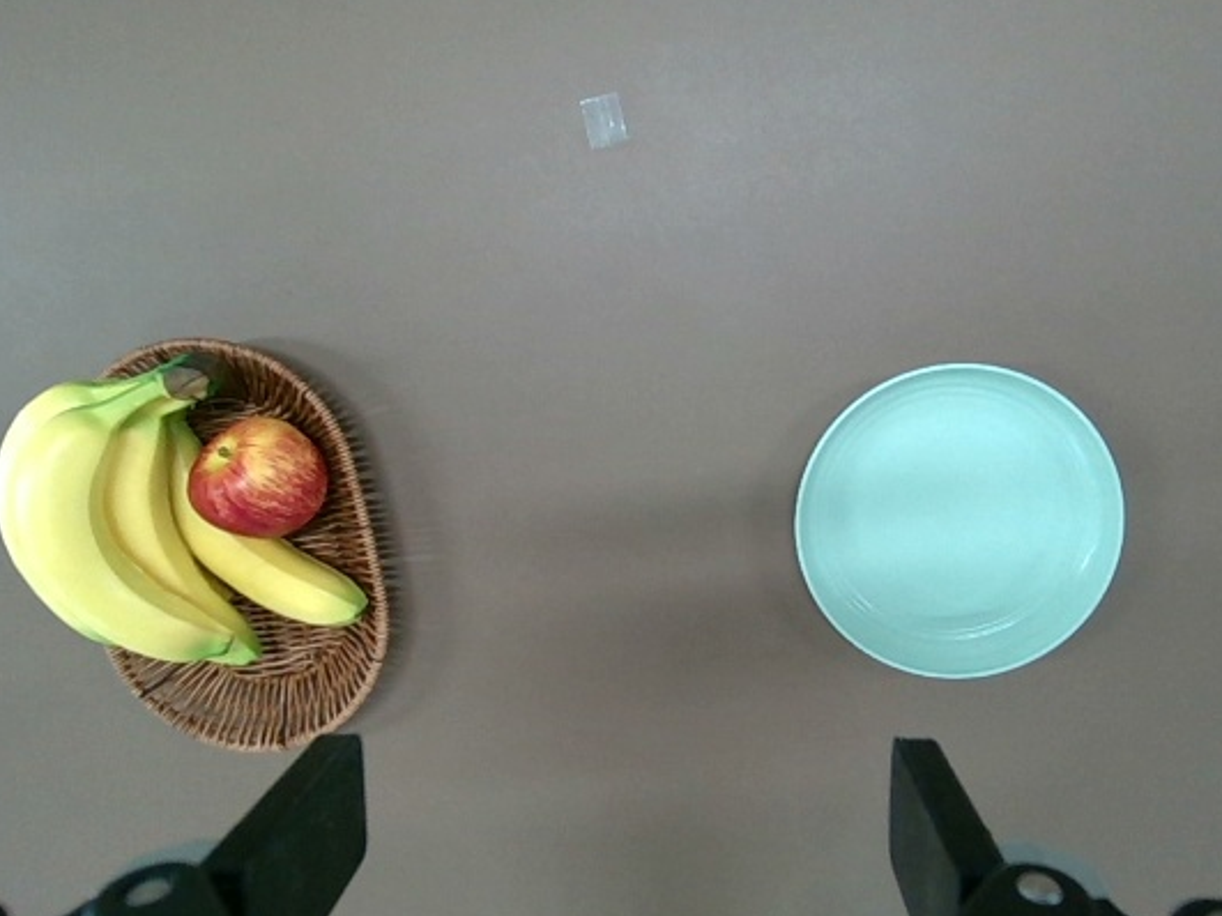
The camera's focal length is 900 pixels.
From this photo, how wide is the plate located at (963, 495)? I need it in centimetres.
19.6cm
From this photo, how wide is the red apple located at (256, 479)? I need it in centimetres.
7.1cm
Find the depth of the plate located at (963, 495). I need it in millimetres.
559mm
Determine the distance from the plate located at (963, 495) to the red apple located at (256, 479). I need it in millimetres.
429mm
